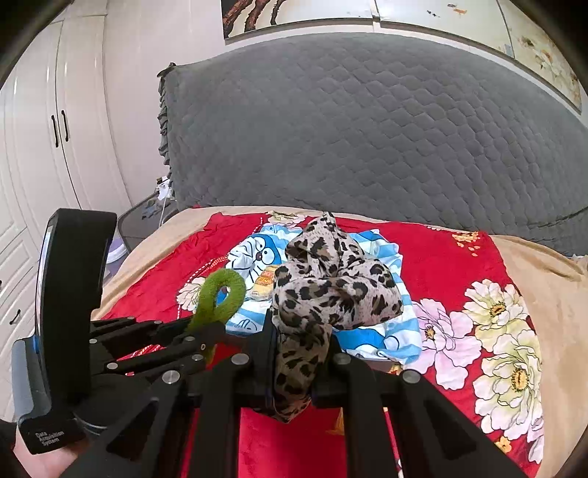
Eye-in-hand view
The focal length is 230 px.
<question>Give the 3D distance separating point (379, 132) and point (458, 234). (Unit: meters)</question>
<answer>~0.340 m</answer>
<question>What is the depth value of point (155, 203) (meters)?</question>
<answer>0.948 m, roughly.</answer>
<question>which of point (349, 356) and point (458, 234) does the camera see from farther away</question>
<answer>The farther one is point (458, 234).</answer>
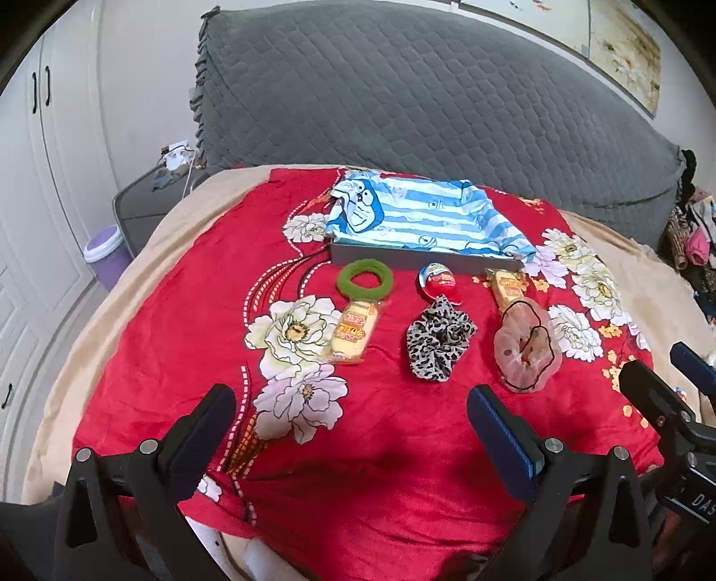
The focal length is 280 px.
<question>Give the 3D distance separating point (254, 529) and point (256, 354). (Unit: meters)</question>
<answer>~0.184 m</answer>
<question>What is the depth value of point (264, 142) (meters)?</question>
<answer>0.699 m, roughly.</answer>
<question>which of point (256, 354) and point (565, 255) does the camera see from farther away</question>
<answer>The farther one is point (565, 255).</answer>
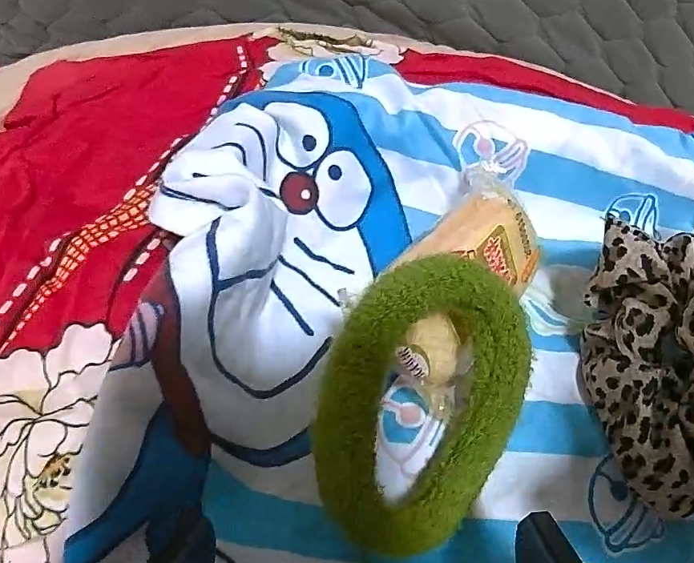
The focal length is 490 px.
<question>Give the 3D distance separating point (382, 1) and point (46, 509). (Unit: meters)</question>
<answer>~0.439 m</answer>
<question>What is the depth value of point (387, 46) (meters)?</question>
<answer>0.345 m, roughly.</answer>
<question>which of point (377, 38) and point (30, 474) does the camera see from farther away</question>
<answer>The farther one is point (377, 38).</answer>
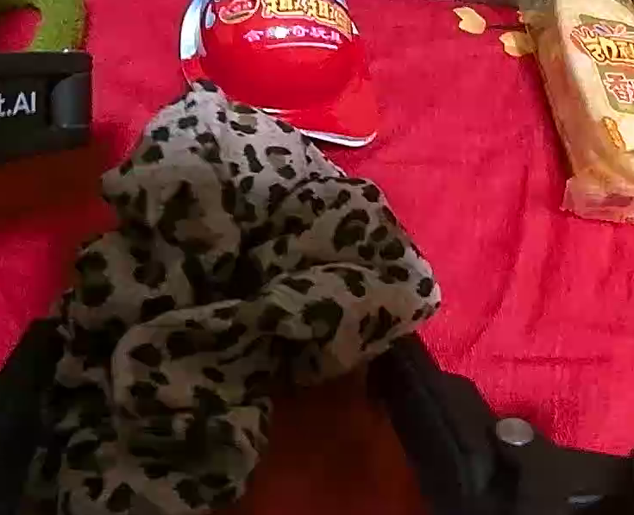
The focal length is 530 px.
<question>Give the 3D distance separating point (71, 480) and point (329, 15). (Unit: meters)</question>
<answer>~0.123 m</answer>
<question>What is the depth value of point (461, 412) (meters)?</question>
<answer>0.087 m, roughly.</answer>
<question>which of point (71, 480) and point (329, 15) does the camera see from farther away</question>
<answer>The farther one is point (329, 15).</answer>
